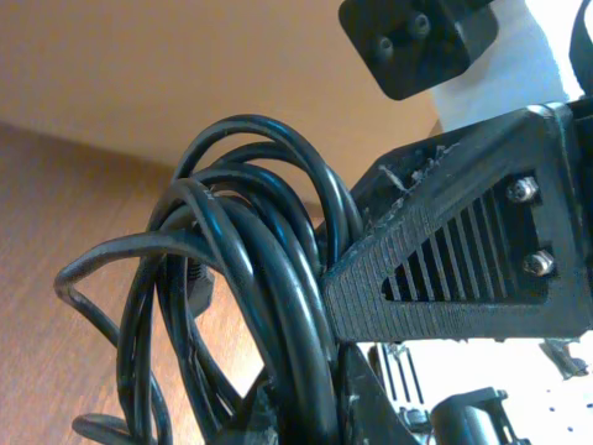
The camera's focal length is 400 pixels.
Which is closer: pixel [193, 129], pixel [463, 296]?
Answer: Pixel [463, 296].
Tell me which of pixel [20, 43] and pixel [26, 335] sits nearer to the lens.
Answer: Pixel [26, 335].
Check whether the distance from the camera to pixel [529, 38] exceeds 23 cm.
Answer: No.
How far is pixel [400, 161] from where the picture was taken, in centimetres?
Answer: 13.8 cm.
How far off is pixel [444, 314] from whoever took this picture, in centimetres?
Answer: 10.0 cm.
